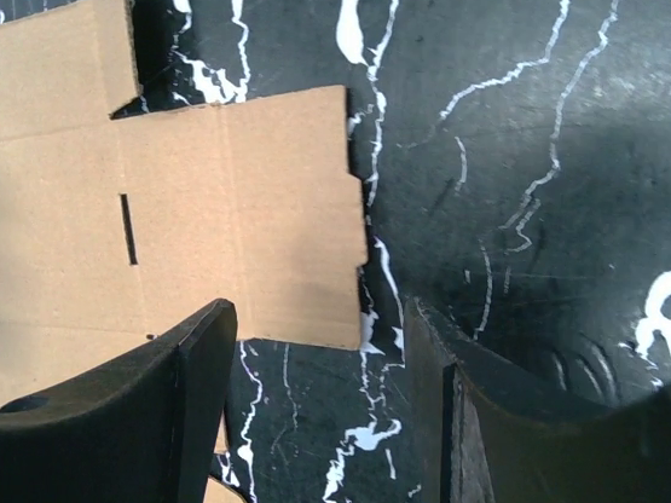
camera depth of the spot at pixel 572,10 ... 137 mm
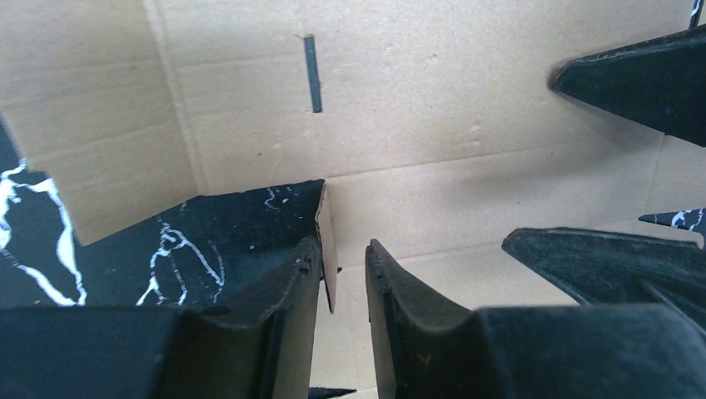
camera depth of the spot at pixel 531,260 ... 117 mm
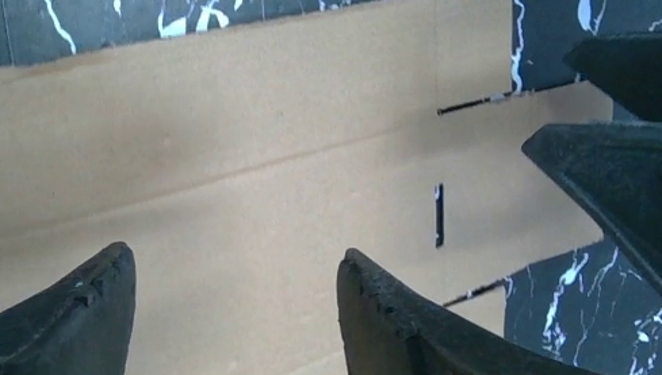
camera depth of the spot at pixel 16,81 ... 154 mm
